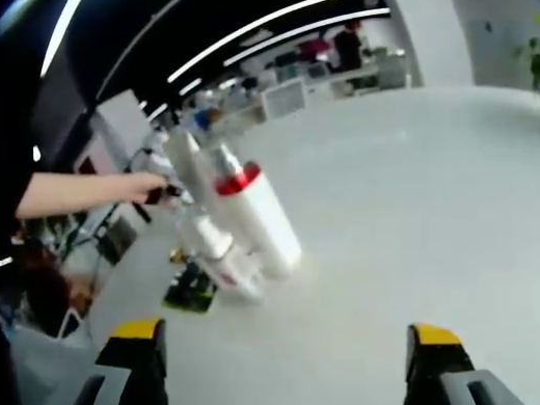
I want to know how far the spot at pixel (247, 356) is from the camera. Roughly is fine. 17 cm
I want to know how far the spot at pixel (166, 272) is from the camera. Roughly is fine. 36 cm
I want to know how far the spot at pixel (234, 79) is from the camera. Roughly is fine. 432 cm
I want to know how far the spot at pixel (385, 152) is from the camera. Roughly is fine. 37 cm
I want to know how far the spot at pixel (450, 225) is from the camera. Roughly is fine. 19 cm
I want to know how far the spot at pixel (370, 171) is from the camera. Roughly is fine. 34 cm
